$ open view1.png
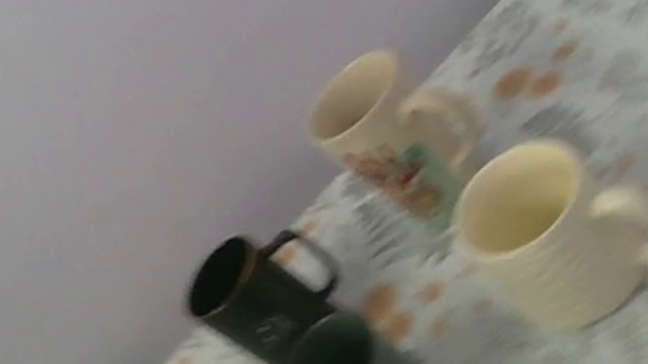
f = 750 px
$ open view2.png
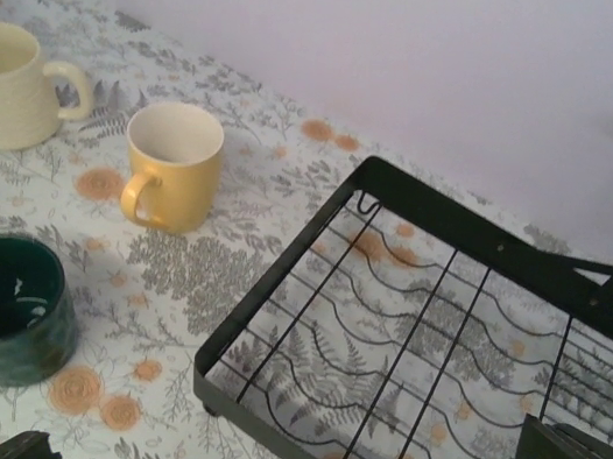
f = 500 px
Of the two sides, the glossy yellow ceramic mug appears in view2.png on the left.
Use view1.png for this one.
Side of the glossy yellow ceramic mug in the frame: right.
